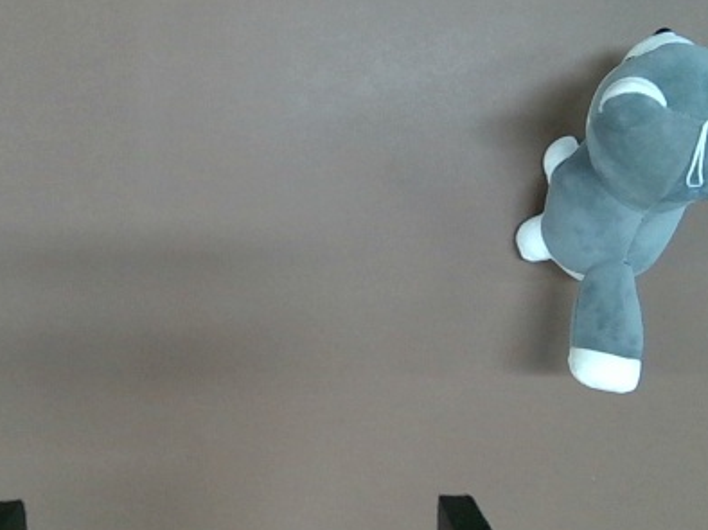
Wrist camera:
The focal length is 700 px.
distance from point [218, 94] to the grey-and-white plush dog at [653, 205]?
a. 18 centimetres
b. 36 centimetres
b

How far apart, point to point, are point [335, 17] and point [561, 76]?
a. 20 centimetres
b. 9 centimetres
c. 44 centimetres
a

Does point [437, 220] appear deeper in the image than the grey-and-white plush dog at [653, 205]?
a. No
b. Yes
b

